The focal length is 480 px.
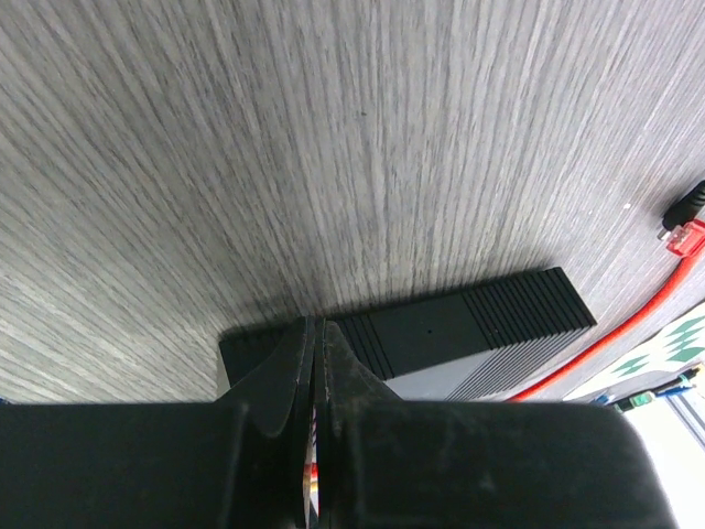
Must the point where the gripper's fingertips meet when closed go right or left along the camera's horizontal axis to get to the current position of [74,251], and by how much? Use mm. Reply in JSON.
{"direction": "left", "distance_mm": 46}

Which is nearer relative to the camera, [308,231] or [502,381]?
[308,231]

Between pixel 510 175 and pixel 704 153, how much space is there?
0.085 meters

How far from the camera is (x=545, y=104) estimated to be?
117mm

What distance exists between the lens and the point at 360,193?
0.118 metres

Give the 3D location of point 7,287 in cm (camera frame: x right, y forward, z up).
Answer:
(-7.5, 9.7, -0.5)

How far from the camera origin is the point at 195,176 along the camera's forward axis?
94 mm

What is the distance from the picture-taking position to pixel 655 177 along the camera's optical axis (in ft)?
0.567

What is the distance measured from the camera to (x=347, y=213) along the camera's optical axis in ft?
0.402

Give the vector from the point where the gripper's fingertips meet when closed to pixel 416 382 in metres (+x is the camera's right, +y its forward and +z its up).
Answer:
(0.036, 0.024, -0.024)

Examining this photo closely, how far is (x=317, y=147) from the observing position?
0.328ft

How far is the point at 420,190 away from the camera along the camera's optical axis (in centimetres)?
12.6

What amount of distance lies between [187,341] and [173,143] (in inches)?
2.95

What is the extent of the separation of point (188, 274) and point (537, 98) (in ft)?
0.310

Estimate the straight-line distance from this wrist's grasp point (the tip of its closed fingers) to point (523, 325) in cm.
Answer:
8.6

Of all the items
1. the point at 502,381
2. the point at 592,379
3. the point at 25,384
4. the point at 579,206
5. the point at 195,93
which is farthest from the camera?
the point at 592,379

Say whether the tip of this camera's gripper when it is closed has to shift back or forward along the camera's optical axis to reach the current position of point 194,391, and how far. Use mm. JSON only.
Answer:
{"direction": "forward", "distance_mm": 25}

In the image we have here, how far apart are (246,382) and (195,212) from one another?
0.039m

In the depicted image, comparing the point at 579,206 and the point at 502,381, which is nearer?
the point at 579,206

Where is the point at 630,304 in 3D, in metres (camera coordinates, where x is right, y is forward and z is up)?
(0.170, 0.303, -0.025)

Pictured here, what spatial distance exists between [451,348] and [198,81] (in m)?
0.126

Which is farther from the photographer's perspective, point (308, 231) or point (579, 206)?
point (579, 206)

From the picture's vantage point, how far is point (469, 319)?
0.180 metres

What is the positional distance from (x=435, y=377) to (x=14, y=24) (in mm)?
155

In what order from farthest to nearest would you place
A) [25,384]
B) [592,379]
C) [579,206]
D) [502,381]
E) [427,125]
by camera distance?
[592,379] > [502,381] > [579,206] > [25,384] > [427,125]

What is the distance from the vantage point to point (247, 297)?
0.135 meters

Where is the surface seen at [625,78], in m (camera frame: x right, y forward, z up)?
(0.067, 0.121, 0.046)
